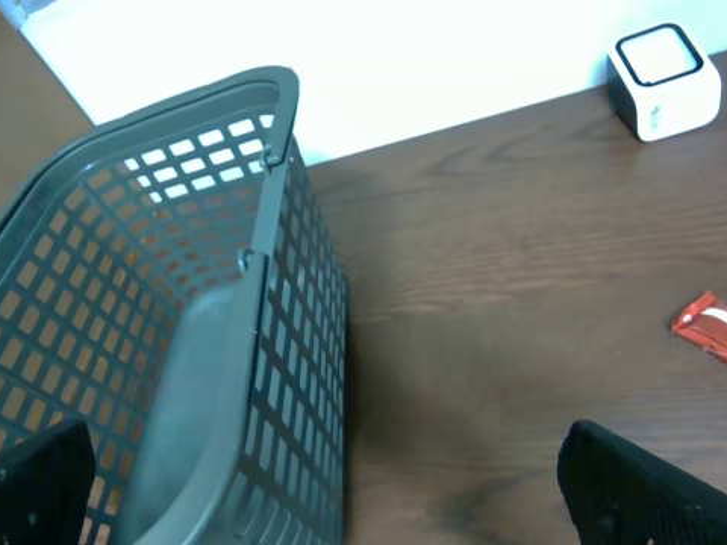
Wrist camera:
**Question:** Estimate the distance from the camera to the basket at (182, 303). Answer in centimetres. Reply in plain English.
**Answer:** Maybe 65.0 centimeters.

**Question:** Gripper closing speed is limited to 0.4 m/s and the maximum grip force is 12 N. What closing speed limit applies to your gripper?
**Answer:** My gripper's closing speed is limited to 0.4 m/s.

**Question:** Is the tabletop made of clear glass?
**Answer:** No, the tabletop has a brown wood-grain surface.

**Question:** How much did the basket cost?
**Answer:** I can't tell from the photo.

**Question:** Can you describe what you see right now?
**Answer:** A grey-green plastic basket with a grid of holes stands on the left of a brown wood-grain surface, with a small white device with a dark-framed square face at the upper right, a red packet at the right edge, and my dark gripper fingers at the bottom corners.

